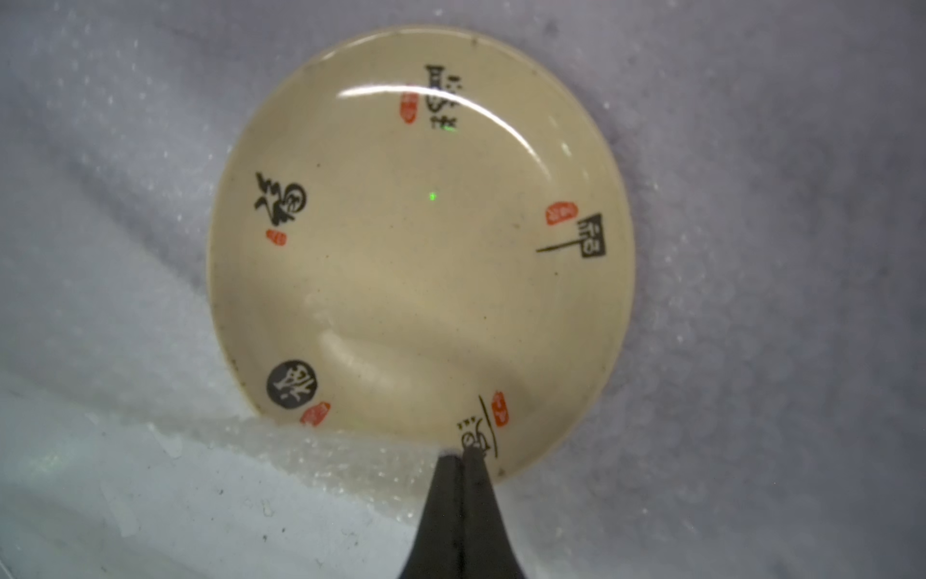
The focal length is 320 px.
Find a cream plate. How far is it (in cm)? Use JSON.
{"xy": [422, 234], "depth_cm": 12.2}
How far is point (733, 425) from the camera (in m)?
0.114
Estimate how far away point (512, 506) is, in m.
0.128
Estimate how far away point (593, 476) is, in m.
0.123
